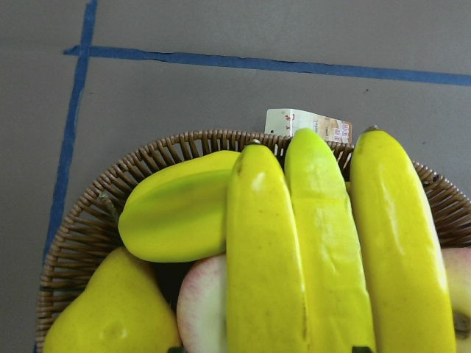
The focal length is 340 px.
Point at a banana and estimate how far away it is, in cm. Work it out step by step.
Pixel: (402, 262)
Opposite edges: (362, 249), (436, 236)
Size in the image = √((436 − 362)² + (249 − 236)²) = 75 px
Real size ≈ 3.8 cm
Distance from the camera = focal length × real size / size in the image = 340 × 3.8 / 75 = 17.2 cm
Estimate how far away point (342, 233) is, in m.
0.166
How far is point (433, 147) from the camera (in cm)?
28.6
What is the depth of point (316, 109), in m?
0.288
